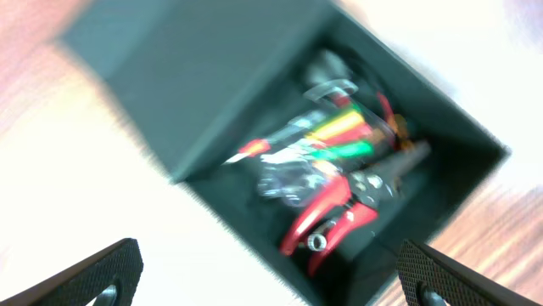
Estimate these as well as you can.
Question: What's the depth of pixel (x=83, y=241) in this frame in inches? Digits only.
Answer: 12.3

Question: Need depth of pixel (x=206, y=246) from the camera. I need it in inches. Digits only.
Answer: 11.8

Question: How long would a straight line from pixel (x=83, y=241) to pixel (x=92, y=237) be in inches? Digits only.
Answer: 0.5

Question: between pixel (x=243, y=15) and pixel (x=447, y=237) which is further from camera
Answer: pixel (x=447, y=237)

Question: What depth does the camera see pixel (x=440, y=82) at in inches? Digits only.
Answer: 11.2

Question: Pixel (x=358, y=54) vs pixel (x=92, y=237): is the first one farther from the camera? (Y/N)
Answer: N

Question: Q: distance between pixel (x=440, y=82) and pixel (x=243, y=15) in inches? Digits only.
Answer: 8.3

